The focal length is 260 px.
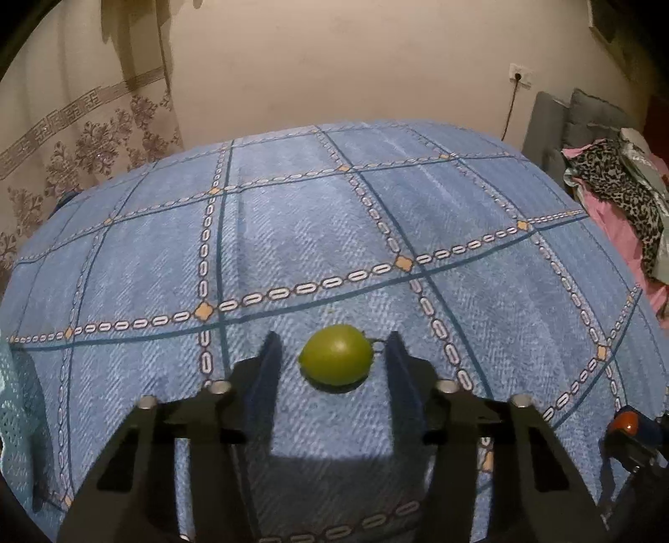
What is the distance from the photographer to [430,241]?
17.2cm

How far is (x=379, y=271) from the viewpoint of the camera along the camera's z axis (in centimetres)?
15.6

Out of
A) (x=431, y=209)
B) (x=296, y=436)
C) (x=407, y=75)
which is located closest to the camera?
(x=296, y=436)

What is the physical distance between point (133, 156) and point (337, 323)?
87.4 centimetres

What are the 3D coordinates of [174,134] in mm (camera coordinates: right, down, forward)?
(-583, -518, 716)

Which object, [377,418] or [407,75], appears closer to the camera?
[377,418]

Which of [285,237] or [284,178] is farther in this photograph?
[284,178]

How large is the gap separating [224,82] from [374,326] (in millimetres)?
967

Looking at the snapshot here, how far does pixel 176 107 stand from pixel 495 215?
102.3cm

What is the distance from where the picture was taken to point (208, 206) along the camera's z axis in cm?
19.7

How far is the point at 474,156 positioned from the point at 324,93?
762 mm

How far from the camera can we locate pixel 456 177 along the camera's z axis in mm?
226

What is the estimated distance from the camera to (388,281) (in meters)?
0.151

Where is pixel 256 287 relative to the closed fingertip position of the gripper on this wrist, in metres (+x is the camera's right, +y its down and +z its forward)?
(-0.045, -0.027, 0.017)

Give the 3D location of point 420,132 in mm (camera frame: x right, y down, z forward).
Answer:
(126, -203, 312)

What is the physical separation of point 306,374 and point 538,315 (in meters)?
0.152

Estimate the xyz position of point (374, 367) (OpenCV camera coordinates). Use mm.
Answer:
(20, 46, 119)

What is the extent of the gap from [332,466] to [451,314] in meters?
0.103

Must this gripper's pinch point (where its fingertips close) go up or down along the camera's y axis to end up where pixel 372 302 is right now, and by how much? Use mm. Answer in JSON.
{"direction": "up", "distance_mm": 19}

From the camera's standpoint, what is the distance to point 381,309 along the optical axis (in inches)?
5.50

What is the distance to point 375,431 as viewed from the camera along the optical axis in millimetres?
99

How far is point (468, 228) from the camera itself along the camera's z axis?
18.0 centimetres

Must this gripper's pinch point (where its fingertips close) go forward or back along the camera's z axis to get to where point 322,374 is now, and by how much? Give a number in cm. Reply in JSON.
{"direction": "back", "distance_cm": 2.8}

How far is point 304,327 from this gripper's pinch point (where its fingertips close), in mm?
16

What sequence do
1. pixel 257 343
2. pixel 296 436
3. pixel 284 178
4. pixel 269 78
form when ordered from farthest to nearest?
pixel 269 78
pixel 284 178
pixel 257 343
pixel 296 436

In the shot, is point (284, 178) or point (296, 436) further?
point (284, 178)

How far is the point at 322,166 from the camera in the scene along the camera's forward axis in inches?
9.51
